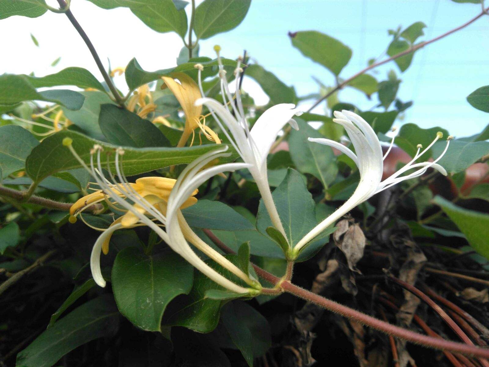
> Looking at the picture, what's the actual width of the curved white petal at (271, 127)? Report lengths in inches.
Around 0.2in
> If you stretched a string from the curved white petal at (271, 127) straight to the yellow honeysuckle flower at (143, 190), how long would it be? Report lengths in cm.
Around 3.1cm
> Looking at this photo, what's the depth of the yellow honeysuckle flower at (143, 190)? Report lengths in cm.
Around 8.5cm
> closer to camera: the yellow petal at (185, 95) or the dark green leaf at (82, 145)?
The dark green leaf
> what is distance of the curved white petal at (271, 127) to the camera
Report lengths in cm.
Around 9.2cm
